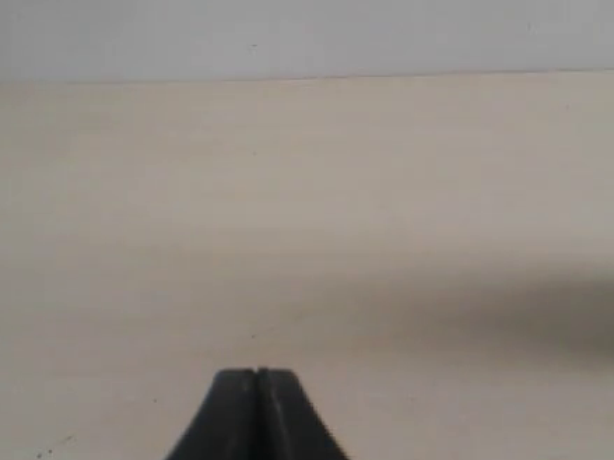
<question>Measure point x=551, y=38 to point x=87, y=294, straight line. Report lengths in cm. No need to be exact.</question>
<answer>Roughly 47 cm.</answer>
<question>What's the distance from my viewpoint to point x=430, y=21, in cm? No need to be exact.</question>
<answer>Its depth is about 62 cm.</answer>
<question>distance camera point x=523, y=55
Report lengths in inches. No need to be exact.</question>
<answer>Close to 26 in.</answer>
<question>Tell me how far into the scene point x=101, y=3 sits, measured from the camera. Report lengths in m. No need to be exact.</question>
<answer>The camera is 0.60 m from point x=101, y=3.</answer>
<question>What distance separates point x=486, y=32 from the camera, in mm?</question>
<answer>Approximately 634 mm.</answer>
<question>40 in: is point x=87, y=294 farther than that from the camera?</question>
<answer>No</answer>
